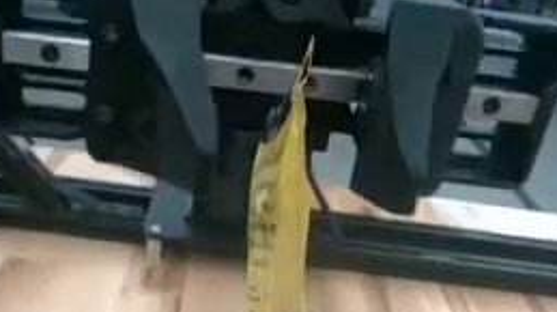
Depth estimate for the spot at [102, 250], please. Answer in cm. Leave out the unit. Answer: 54.2
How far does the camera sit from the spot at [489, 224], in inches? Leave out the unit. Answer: 27.2
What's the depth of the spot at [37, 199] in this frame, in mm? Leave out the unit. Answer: 546
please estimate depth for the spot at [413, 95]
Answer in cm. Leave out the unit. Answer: 18.3
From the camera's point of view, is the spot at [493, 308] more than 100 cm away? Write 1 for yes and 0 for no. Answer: 0
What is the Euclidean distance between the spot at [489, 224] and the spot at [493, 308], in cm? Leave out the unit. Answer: 14.8
